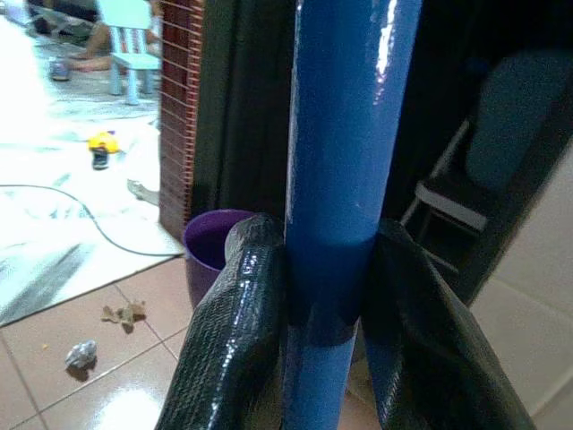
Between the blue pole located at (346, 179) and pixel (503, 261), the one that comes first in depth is the blue pole located at (346, 179).
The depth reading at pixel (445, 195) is 99 cm.
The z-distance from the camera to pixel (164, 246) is 118 cm.
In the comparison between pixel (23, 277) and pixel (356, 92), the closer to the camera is pixel (356, 92).
